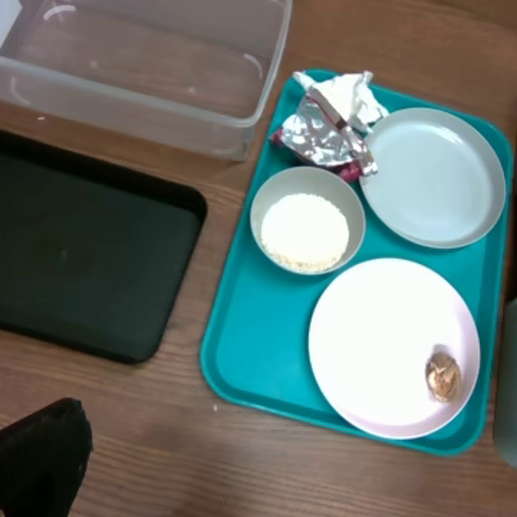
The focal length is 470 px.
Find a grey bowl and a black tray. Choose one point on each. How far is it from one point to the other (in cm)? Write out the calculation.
Grey bowl: at (302, 180), depth ≈ 51.5 cm
Black tray: at (38, 243), depth ≈ 47.9 cm
Offset in the image plane ≈ 28.1 cm
Depth offset = 51.5 - 47.9 = 3.6 cm
Distance = sqrt(offset in the image plane^2 + depth offset^2) = sqrt(28.1^2 + 3.6^2) = 28.3 cm
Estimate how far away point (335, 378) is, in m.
0.481
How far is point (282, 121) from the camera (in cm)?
56.7
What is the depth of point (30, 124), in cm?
52.0
